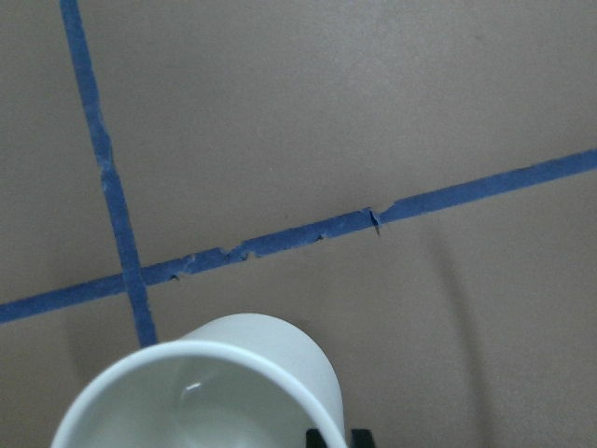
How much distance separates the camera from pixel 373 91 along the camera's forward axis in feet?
0.70

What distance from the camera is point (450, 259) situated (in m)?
0.21

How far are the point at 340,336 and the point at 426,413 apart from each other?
55 mm

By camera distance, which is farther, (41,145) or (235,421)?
(41,145)

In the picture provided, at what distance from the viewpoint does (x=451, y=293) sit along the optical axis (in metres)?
0.21

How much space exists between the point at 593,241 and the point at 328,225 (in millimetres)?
126

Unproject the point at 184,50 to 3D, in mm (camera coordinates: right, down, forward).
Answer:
(-59, -88, 221)

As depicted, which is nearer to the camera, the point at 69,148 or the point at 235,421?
the point at 235,421

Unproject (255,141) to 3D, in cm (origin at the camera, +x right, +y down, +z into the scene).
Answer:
(-2.2, -4.1, 21.6)

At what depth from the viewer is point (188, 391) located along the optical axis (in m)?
0.20

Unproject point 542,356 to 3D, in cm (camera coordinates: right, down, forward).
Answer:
(11.5, 6.3, 20.3)

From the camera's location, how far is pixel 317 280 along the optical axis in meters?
0.21

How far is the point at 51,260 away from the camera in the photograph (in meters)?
0.22

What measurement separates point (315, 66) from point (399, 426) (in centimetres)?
18.0

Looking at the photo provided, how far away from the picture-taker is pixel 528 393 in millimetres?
202

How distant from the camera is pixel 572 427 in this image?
0.20 metres

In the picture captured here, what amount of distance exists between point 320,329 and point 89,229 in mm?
127

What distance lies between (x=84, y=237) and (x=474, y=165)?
0.649 feet

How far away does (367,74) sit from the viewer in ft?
0.71

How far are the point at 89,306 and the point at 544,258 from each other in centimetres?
22.5
